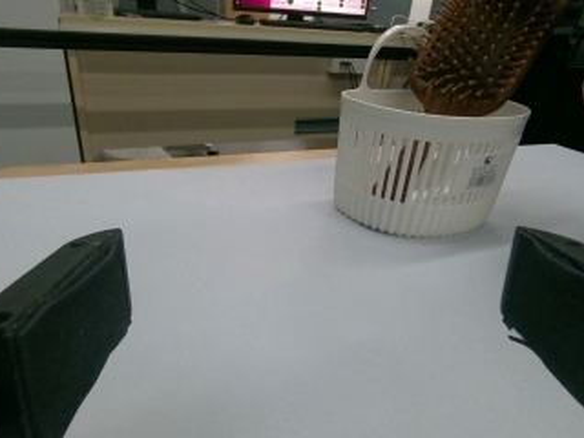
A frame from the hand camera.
Could you estimate how far the spot at pixel (294, 64) is from the camera? In meters, please.
Answer: 1.484 m
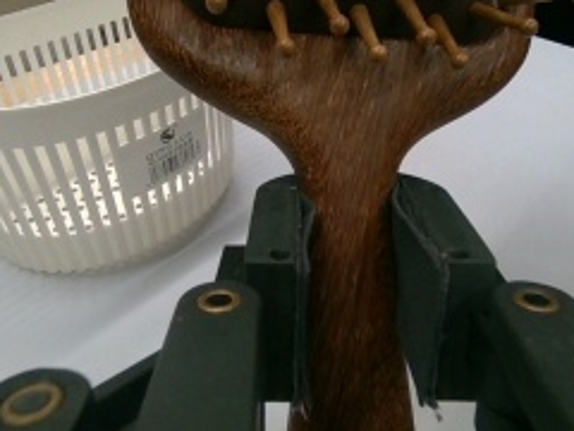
Could you estimate how far the spot at pixel (347, 300) is from the camera? In meters, please.
Answer: 0.084 m
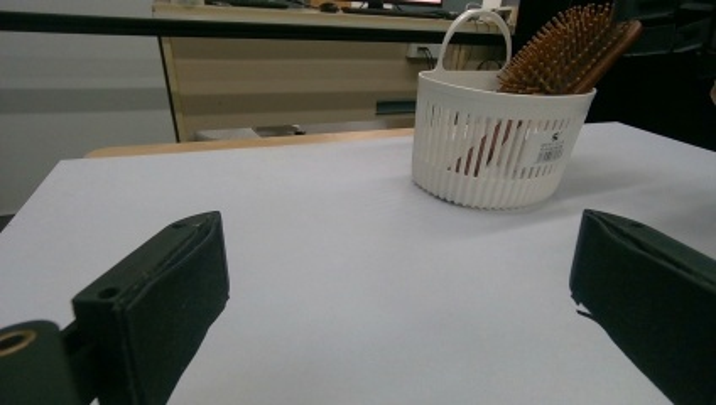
Could you estimate how far the spot at pixel (157, 127) is from the camera? In meters, please.
Answer: 1.279 m
